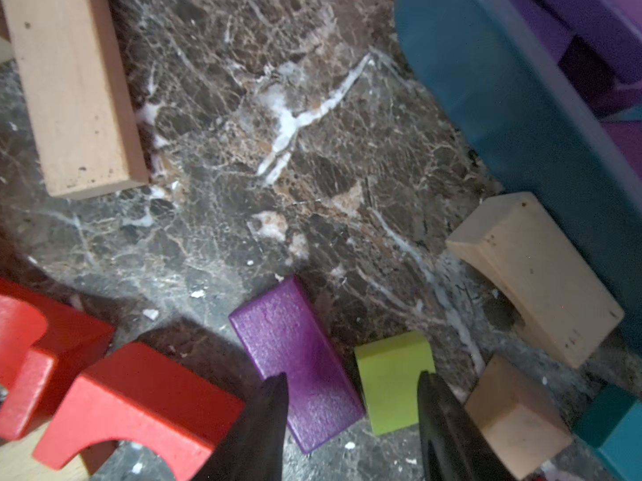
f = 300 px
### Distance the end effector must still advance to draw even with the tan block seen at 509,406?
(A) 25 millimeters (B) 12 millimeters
(B)

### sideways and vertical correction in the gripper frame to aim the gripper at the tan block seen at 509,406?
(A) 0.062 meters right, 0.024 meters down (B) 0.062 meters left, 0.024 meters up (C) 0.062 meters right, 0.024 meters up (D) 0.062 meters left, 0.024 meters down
(A)

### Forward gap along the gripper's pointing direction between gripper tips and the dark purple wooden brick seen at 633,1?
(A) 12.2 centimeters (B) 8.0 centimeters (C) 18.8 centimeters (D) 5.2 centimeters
(D)

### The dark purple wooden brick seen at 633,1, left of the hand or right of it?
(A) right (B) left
(A)

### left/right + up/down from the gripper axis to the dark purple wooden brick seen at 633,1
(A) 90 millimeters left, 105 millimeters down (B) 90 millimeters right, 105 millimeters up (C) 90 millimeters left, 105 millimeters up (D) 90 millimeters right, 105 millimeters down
(B)

